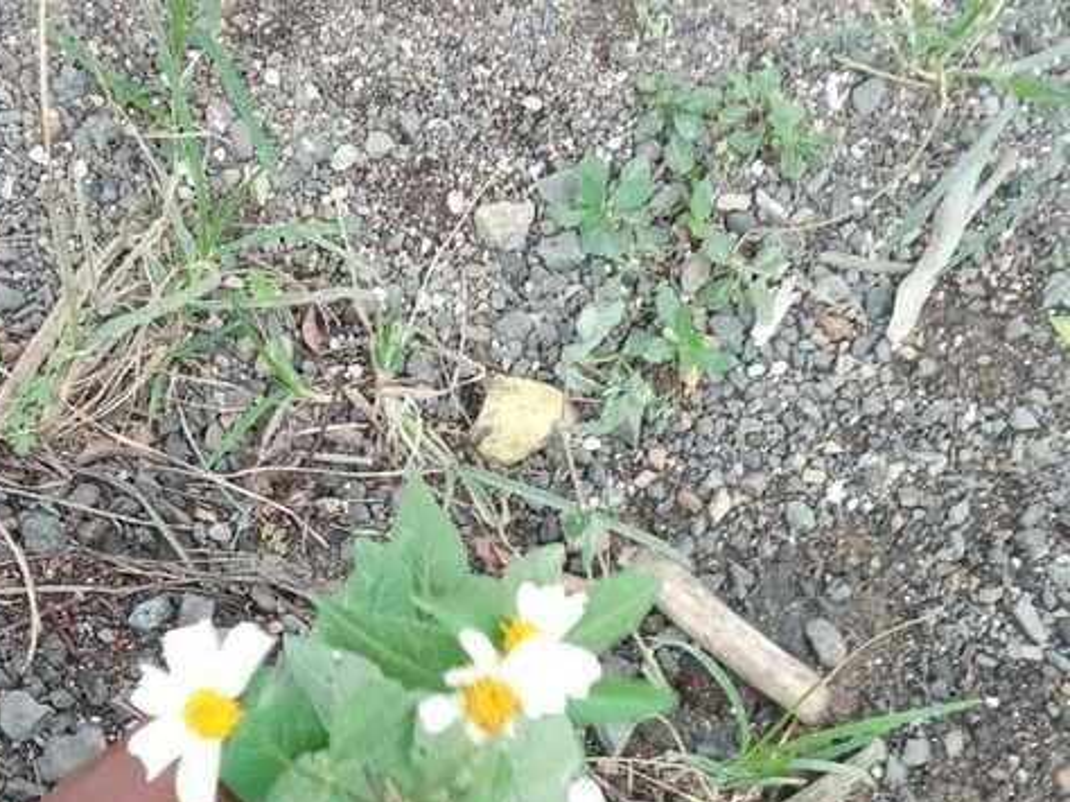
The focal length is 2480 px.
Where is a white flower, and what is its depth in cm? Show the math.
Pixel: (195, 705)
Edges: (177, 796), (213, 624)
Apparent size = √((213 − 177)² + (796 − 624)²) = 176 px
Actual size ≈ 3.9 cm
Distance = focal length × actual size / apparent size = 2480 × 3.9 / 176 = 55.0 cm
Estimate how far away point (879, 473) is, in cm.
80.4
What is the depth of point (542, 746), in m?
0.546
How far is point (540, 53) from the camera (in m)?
0.835
